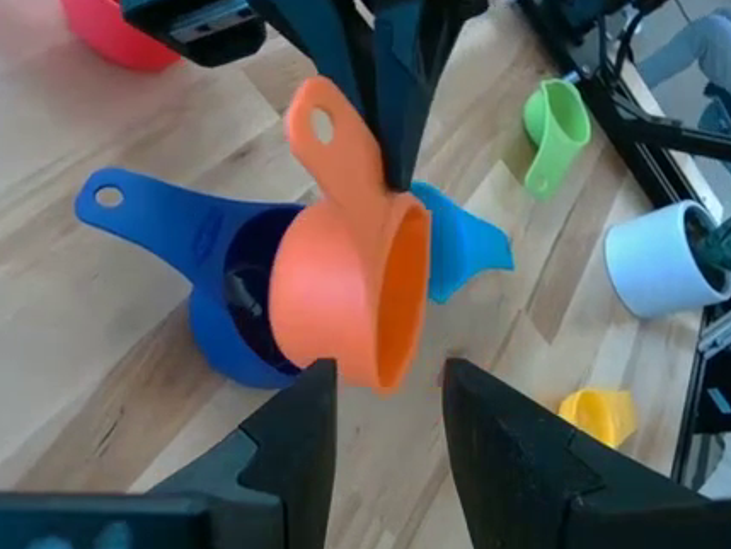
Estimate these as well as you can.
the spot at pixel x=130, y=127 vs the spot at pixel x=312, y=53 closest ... the spot at pixel x=312, y=53
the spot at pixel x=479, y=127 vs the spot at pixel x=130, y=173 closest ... the spot at pixel x=130, y=173
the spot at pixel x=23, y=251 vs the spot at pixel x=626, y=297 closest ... the spot at pixel x=23, y=251
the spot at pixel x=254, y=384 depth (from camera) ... 25.6 centimetres
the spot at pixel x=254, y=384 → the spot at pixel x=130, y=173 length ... 10.8 centimetres
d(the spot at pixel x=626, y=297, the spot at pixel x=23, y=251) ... 50.3 centimetres
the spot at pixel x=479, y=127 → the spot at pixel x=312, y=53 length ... 31.9 centimetres
